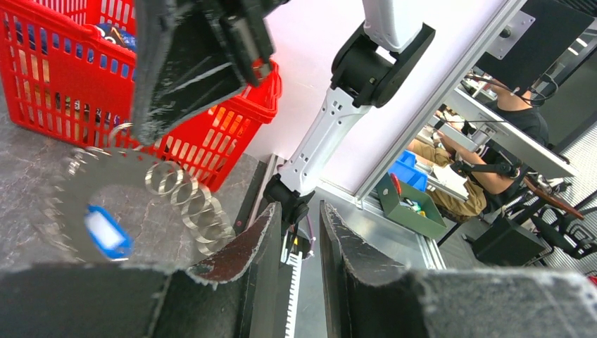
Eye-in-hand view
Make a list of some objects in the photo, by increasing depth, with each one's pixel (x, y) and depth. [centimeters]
red plastic basket: [61, 80]; 47.9 cm
blue and white object: [110, 32]; 62.9 cm
black monitor: [546, 29]; 75.5 cm
green box: [432, 226]; 90.0 cm
blue plastic bin: [403, 168]; 104.1 cm
black box: [506, 243]; 263.5 cm
black office chair: [567, 233]; 311.9 cm

